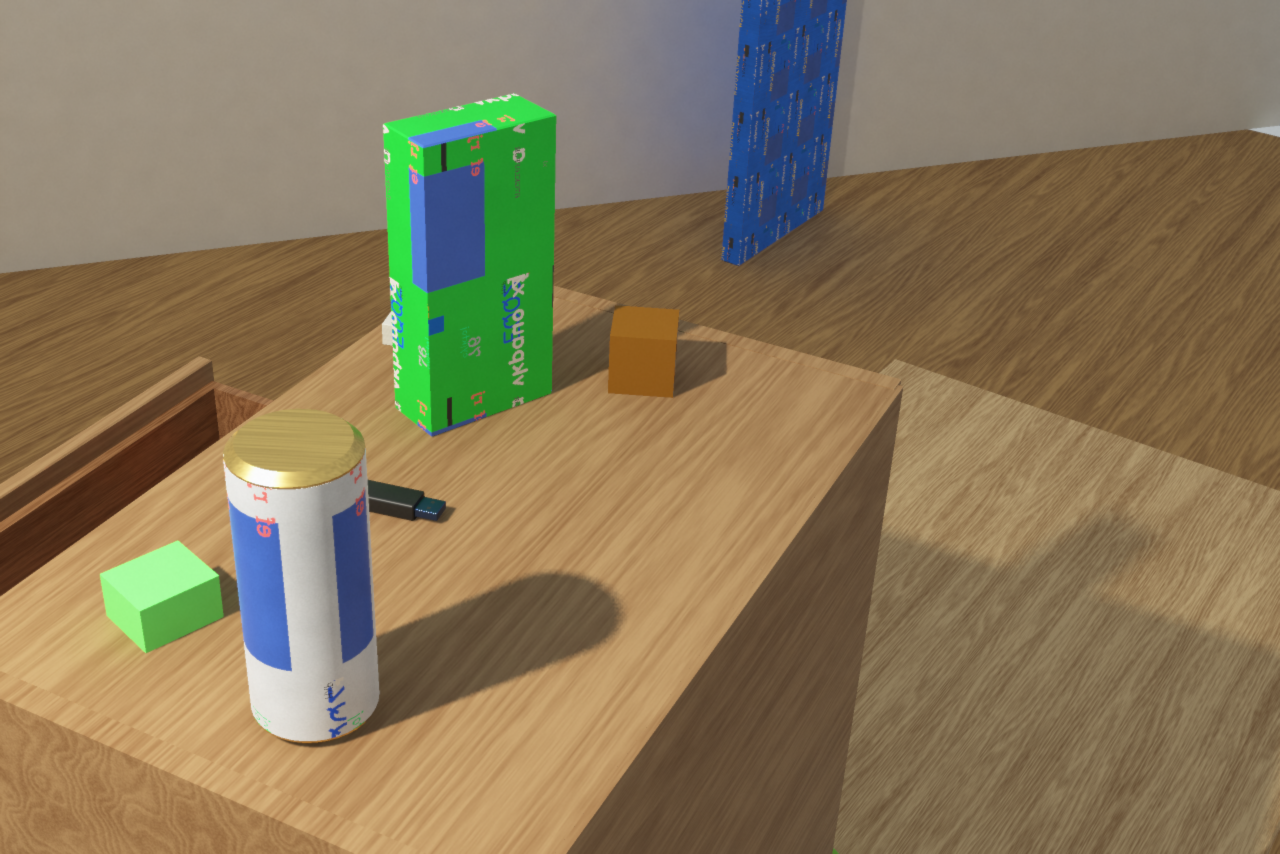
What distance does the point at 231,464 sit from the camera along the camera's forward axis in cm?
59.3

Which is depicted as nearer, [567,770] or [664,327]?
[567,770]

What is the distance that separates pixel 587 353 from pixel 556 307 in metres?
0.061

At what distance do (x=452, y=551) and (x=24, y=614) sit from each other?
0.642 feet

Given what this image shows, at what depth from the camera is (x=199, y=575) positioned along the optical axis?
2.327ft

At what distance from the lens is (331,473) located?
59.0 centimetres

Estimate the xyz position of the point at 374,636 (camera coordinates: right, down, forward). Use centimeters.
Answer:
(-10.9, 8.6, 65.3)

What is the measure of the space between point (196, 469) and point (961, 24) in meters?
3.875

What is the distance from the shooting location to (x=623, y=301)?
3770mm

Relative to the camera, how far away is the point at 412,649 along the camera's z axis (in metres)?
0.709

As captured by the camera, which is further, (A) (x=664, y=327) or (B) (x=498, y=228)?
(A) (x=664, y=327)

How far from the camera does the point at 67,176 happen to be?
3.693 meters

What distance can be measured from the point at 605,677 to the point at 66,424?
2759 mm

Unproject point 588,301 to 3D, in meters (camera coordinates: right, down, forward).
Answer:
(-0.032, -0.079, 0.999)

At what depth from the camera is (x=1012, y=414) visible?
6.520 feet

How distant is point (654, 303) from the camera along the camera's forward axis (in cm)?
376.8

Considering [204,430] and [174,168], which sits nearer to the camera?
[204,430]
